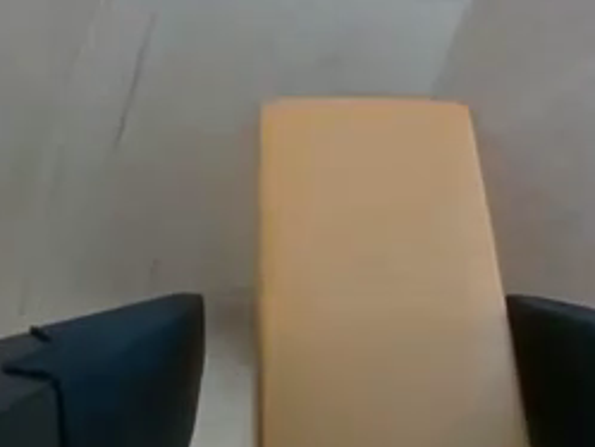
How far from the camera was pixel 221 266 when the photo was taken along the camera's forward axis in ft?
0.37

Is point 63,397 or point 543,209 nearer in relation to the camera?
point 63,397

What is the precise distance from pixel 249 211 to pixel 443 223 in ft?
0.09

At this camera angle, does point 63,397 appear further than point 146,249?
No

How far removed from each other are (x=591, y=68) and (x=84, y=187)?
7.4cm

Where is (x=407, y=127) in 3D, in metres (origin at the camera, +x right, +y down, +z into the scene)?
(0.014, -0.013, 0.103)

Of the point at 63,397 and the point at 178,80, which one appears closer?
the point at 63,397

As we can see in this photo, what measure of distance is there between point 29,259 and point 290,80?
0.149 feet

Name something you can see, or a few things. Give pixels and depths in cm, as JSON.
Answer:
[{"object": "orange block", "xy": [385, 323], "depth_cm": 9.2}]

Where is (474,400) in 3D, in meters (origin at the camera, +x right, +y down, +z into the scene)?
(0.020, 0.020, 0.089)

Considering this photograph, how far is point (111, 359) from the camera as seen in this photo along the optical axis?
0.07 metres

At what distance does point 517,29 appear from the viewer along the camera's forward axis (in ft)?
0.35

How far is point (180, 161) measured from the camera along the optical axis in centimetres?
10.9

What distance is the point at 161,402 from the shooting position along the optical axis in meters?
0.08

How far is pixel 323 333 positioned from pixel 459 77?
0.04 meters

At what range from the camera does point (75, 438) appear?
0.06 meters

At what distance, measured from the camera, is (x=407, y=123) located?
0.10 meters

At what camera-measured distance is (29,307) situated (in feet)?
0.37
